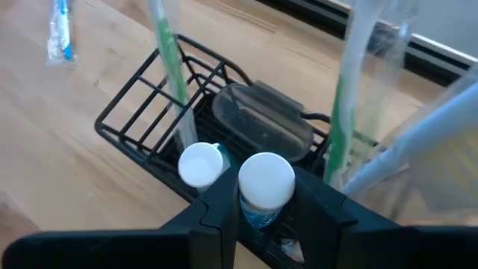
Question: Please report the distance between the fingertips and the cap near (263,200). A rough figure will do. Use a full sentence.
Answer: Distance from the claw tips to the cap near (263,200) is estimated at 2cm.

